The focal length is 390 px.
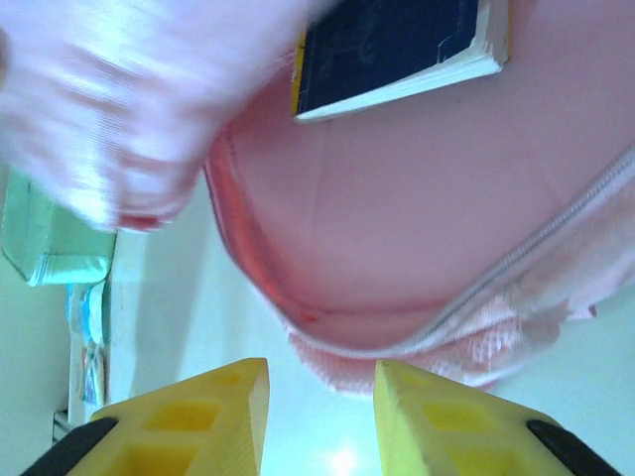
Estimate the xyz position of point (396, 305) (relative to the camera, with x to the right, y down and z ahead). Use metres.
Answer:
(0.044, 0.037, 0.214)

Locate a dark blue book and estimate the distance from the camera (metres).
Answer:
(397,45), 0.193 metres

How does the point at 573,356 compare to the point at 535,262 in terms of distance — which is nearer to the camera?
the point at 535,262

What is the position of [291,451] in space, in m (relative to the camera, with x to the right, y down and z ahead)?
(-0.019, 0.165, 0.299)

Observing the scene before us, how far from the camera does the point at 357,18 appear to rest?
21.6 centimetres

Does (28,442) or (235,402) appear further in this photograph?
(28,442)

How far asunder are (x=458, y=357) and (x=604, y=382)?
77mm

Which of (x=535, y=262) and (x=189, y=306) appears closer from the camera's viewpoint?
(x=535, y=262)

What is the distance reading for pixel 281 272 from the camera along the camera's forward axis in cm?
26.2

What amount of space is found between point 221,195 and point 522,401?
22.2 cm

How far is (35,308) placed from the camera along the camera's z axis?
0.66 m

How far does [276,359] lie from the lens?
316 millimetres

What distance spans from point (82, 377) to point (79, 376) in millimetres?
14

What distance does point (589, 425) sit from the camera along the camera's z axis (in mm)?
178

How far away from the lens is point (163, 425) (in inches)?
2.73

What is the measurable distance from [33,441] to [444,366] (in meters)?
0.79

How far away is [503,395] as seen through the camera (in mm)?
203

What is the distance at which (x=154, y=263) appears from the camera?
1.529ft
